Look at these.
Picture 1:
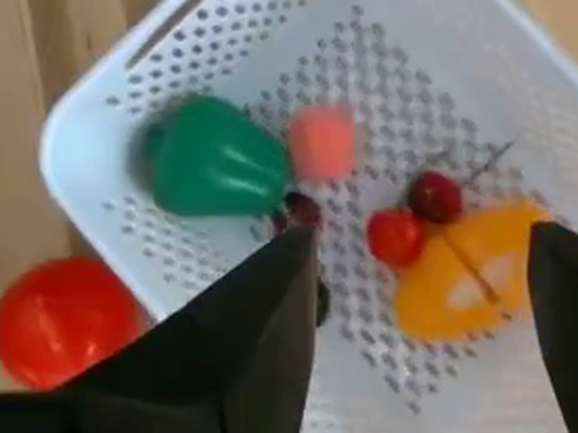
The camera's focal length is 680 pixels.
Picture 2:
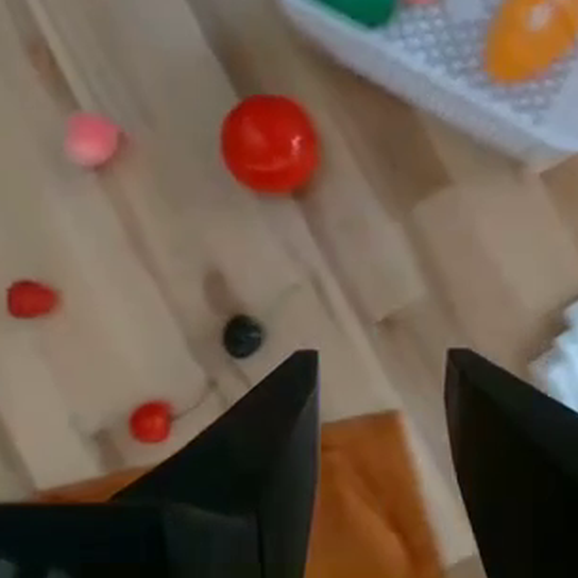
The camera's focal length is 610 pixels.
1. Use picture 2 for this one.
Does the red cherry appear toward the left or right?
left
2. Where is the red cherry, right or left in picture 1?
right
